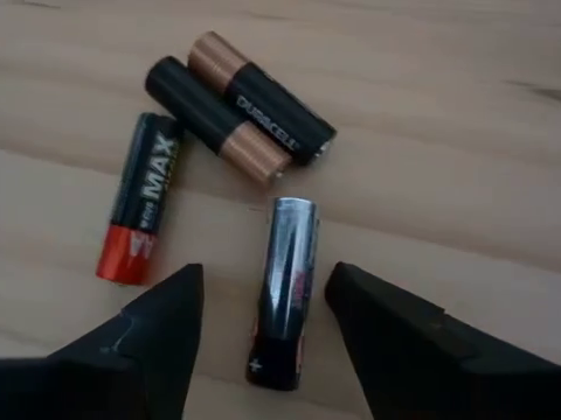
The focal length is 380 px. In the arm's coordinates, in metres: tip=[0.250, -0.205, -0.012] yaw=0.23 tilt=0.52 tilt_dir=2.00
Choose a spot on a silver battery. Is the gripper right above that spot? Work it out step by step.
Silver battery: pixel (283, 289)
Where the gripper would land: (270, 277)
Offset right in the picture ≈ 0.003 m
Offset up in the picture ≈ -0.003 m
Picture right, in the arm's axes = (cos(yaw), sin(yaw)) = (cos(0.23), sin(0.23)) = (0.974, 0.228)
Picture up, in the arm's axes = (-sin(yaw), cos(yaw)) = (-0.228, 0.974)
Move = offset right × picture right + offset up × picture up = 0.003 × (0.974, 0.228) + (-0.003) × (-0.228, 0.974) = (0.004, -0.002) m
Target = tip + move = (0.250, -0.205) + (0.004, -0.002) = (0.254, -0.207) m
Length of the move = √(0.004² + (-0.002)²) = 0.004 m
Lined up (within 0.02 m)? 0.004 < 0.02, so yes
